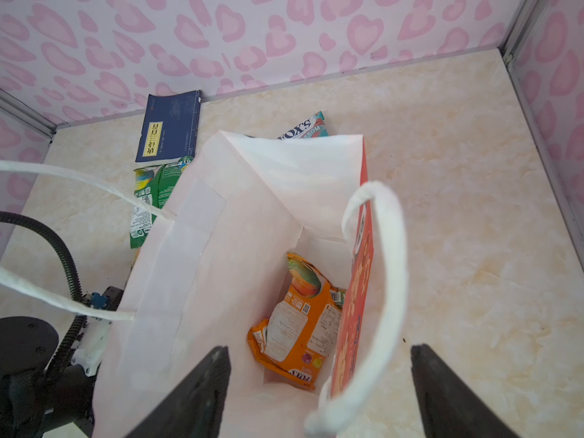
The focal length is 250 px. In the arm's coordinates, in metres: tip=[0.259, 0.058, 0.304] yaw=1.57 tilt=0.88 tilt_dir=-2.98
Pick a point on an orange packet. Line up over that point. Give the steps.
Orange packet: pixel (292, 339)
Going straight down, the gripper lands at: (355, 335)
Error right in the picture ≈ -0.076 m
Error up in the picture ≈ -0.003 m
Picture right, in the arm's axes = (cos(yaw), sin(yaw)) = (cos(1.57), sin(1.57)) = (0.001, 1.000)
Picture up, in the arm's axes = (-sin(yaw), cos(yaw)) = (-1.000, 0.001)
Move = error right × picture right + error up × picture up = -0.076 × (0.001, 1.000) + (-0.003) × (-1.000, 0.001) = (0.003, -0.076) m
New position = tip + move = (0.259, 0.058) + (0.003, -0.076) = (0.262, -0.018) m
Distance to move = √(0.003² + (-0.076)²) = 0.076 m
Lined up to begin with (within 0.02 m)? 0.076 ≥ 0.02, so no
